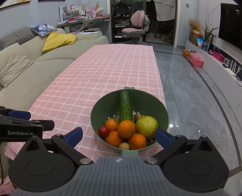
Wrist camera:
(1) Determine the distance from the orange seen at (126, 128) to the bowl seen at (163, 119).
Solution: 4.1 inches
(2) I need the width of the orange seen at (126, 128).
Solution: 1.7 inches
